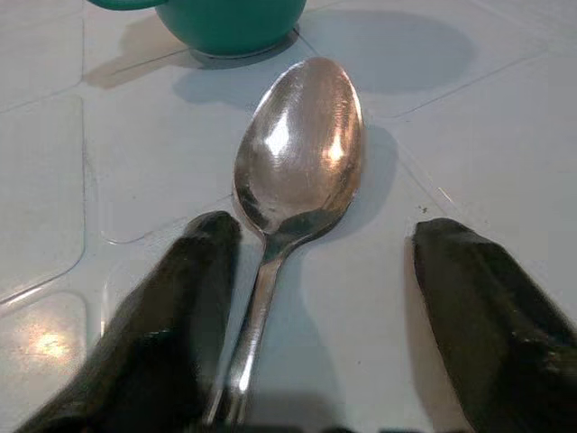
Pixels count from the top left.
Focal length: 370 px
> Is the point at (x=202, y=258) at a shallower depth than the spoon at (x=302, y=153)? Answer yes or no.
Yes
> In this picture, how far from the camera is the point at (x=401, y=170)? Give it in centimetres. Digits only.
12.7
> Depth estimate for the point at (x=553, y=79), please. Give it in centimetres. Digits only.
15.0
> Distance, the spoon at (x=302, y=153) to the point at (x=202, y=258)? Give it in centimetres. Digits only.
5.5
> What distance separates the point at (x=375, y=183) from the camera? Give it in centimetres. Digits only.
12.4
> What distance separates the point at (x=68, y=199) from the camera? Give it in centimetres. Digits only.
13.0
